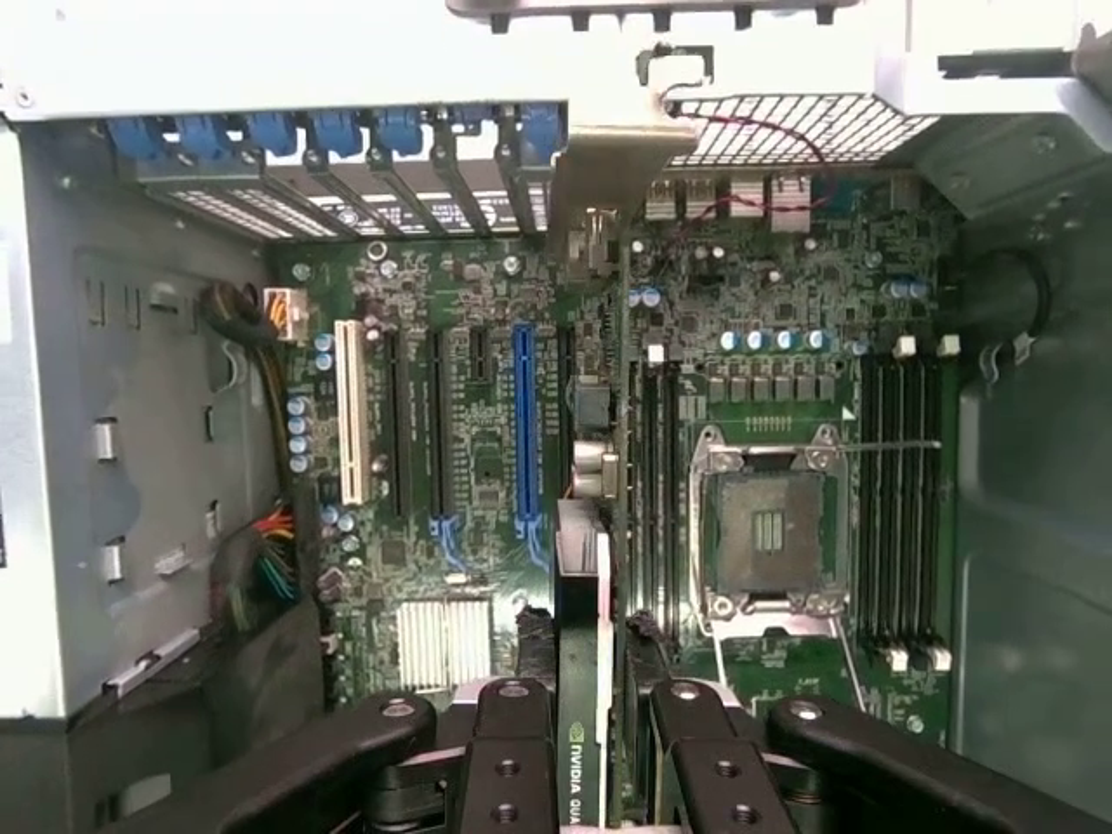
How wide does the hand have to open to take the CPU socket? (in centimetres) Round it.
8 cm.

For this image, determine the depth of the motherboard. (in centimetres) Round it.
33 cm.

